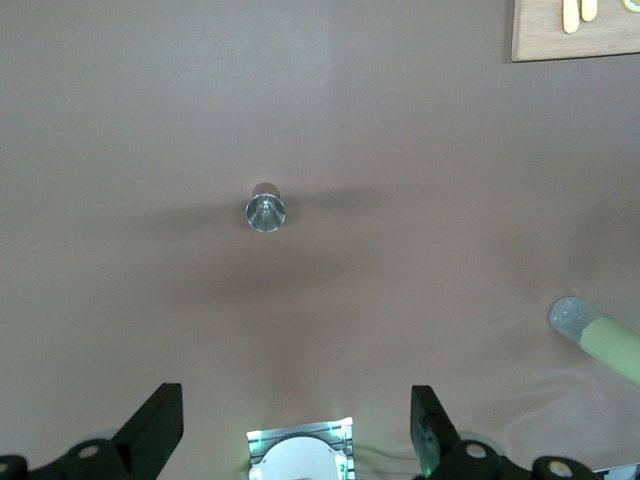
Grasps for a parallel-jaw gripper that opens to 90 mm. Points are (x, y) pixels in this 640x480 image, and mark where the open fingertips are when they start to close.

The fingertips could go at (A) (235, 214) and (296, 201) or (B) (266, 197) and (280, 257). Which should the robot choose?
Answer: A

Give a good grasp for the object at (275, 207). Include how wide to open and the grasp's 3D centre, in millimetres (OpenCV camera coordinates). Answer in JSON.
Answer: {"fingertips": [[239, 208], [291, 207]], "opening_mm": 66, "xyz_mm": [-75, -46, 500]}

